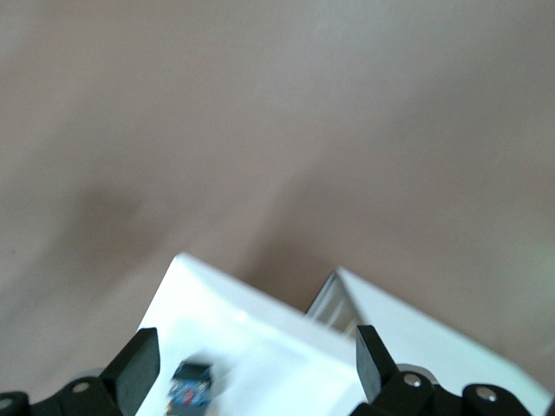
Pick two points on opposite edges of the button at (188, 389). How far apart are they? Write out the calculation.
Actual size ≈ 4.0 cm
Endpoints: (169, 388), (211, 392)
Size in the image = √((211 - 169)² + (392 - 388)²) = 42 px
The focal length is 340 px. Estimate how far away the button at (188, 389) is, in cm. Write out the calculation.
Distance from the camera = focal length · actual size / size in the image = 340 · 4.0 / 42 = 32.4 cm
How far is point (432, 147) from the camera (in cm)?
50.1
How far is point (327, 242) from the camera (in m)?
0.53
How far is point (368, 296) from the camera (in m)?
0.49
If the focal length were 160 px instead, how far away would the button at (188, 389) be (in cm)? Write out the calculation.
Distance from the camera = focal length · actual size / size in the image = 160 · 4.0 / 42 = 15.2 cm
